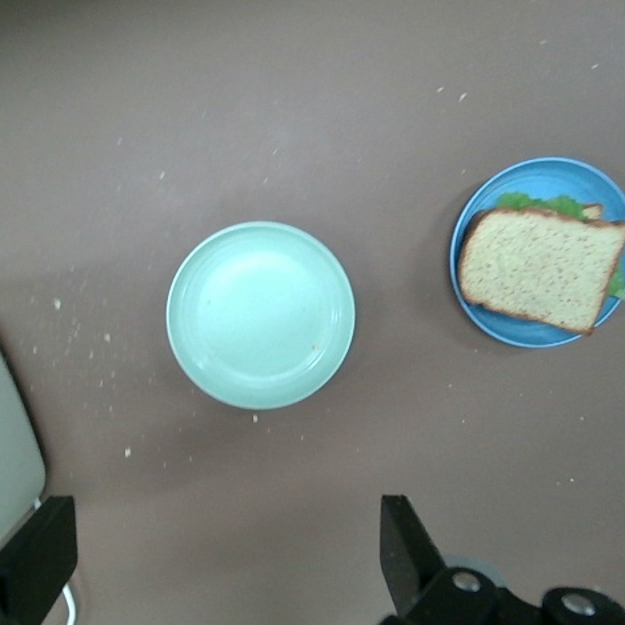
Measured in real life, the longer item of the blue plate at <260, 304> and the slice at <535, 264> is the blue plate.
With the slice at <535, 264> as the reference, the blue plate at <260, 304> lies to the left in the picture.
